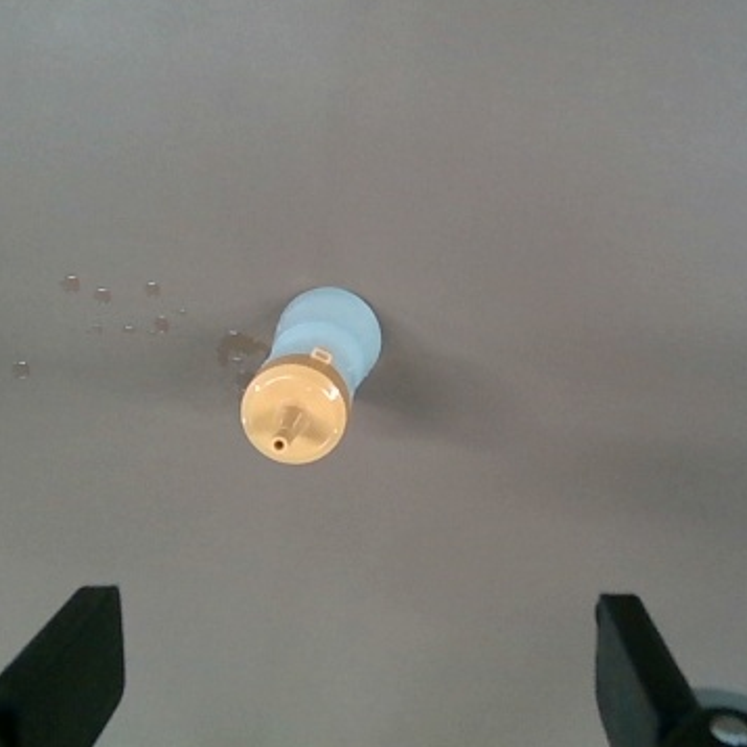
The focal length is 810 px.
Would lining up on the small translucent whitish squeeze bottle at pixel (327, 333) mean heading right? no
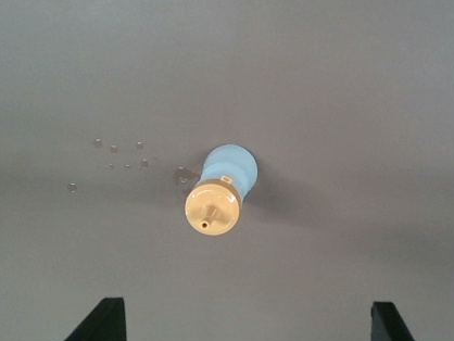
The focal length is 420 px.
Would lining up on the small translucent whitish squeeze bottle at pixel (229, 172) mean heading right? no
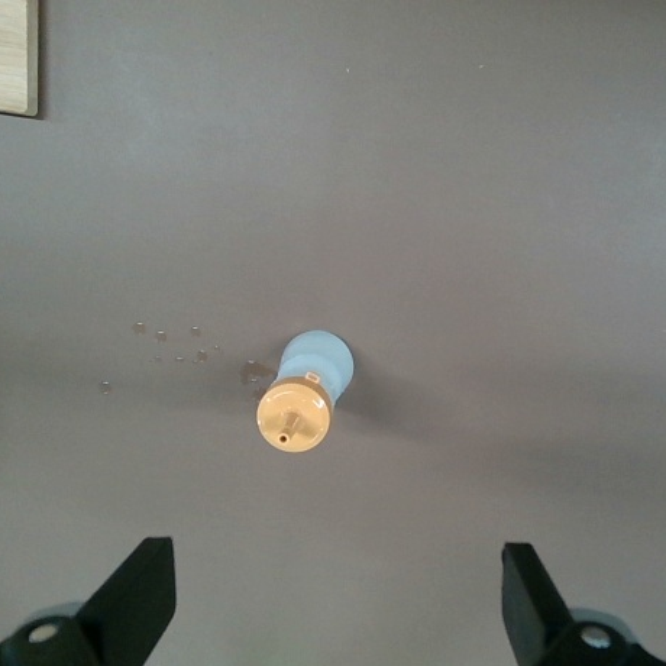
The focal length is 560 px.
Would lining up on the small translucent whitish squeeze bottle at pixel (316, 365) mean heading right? no
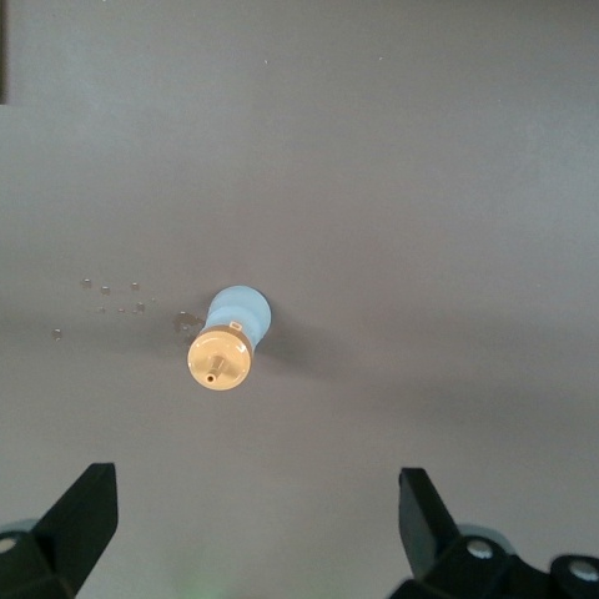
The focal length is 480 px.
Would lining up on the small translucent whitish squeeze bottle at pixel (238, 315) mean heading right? no
